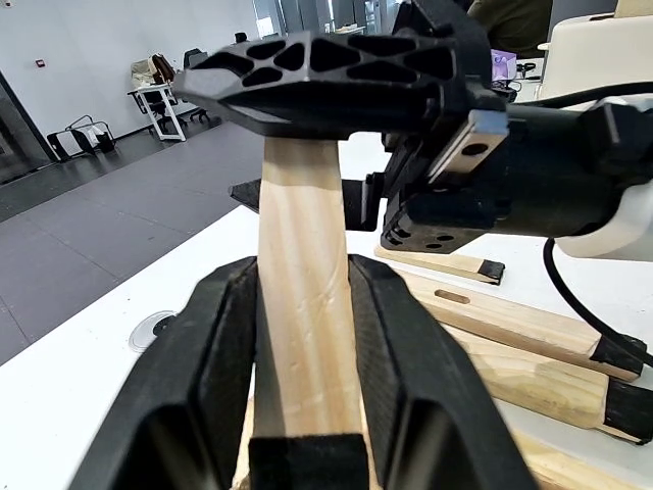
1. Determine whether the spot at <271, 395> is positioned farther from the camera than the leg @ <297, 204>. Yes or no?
no
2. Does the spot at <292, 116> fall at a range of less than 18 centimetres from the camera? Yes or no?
yes
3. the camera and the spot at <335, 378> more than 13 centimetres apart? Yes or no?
no
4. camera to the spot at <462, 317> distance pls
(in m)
0.283 metres
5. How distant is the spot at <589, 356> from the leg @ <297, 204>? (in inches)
10.4 inches
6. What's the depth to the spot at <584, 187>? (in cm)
12.7 centimetres
